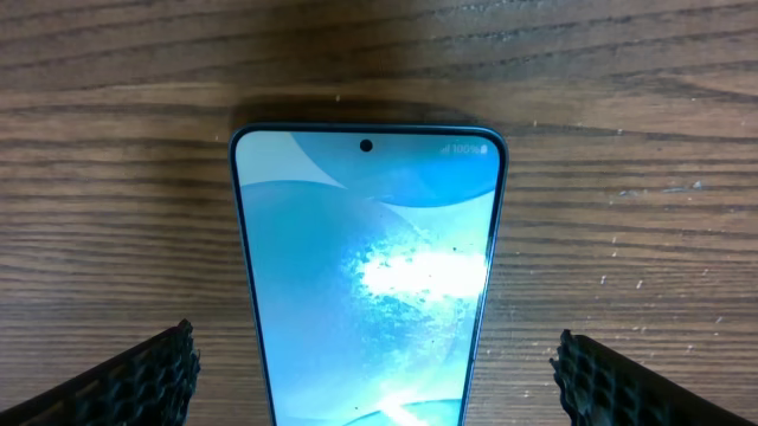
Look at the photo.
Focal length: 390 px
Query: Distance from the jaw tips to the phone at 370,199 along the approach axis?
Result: Approximately 2.8 centimetres
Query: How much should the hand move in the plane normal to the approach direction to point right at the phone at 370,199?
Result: Left by 0.2 centimetres, up by 2.9 centimetres
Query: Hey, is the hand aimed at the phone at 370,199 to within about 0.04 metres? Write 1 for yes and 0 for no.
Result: 1
